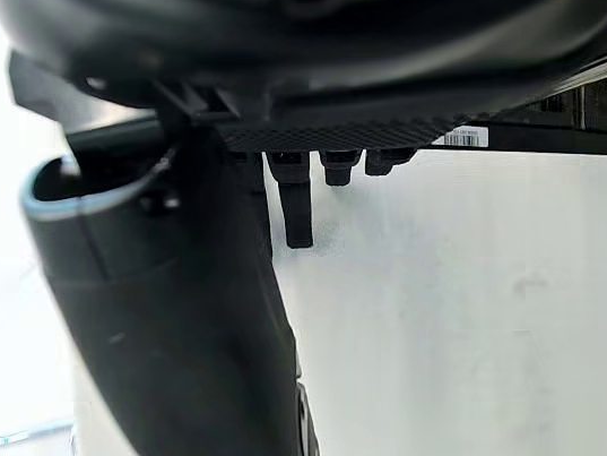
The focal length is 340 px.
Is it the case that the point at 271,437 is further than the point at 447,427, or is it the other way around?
the point at 447,427

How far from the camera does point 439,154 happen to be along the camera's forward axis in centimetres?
23.7

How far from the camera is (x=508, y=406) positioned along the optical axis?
9.73 inches

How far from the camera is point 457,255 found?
237 millimetres

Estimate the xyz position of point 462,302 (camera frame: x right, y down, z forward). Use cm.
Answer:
(11.3, 5.4, 23.8)

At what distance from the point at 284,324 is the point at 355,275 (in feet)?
0.442

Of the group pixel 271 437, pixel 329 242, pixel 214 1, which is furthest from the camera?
pixel 329 242

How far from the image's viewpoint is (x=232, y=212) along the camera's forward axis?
6.1 centimetres

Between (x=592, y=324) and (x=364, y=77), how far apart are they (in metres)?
0.349

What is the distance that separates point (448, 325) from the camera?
0.233m

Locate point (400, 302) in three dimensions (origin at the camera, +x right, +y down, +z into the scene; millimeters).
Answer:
(63, 49, 219)

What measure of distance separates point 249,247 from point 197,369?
0.074 ft

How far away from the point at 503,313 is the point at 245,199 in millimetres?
254

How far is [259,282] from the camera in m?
0.066

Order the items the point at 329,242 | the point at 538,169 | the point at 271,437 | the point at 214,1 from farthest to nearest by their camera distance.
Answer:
the point at 538,169 > the point at 329,242 > the point at 271,437 > the point at 214,1

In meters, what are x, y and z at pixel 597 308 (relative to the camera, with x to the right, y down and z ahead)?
(0.257, 0.070, 0.287)

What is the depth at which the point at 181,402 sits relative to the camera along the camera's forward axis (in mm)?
56

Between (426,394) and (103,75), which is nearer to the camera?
(103,75)

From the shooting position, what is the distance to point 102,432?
150mm

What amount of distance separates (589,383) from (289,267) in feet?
0.944

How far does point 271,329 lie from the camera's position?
6.7cm

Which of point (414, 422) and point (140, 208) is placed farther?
point (414, 422)

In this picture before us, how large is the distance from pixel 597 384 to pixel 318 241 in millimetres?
291
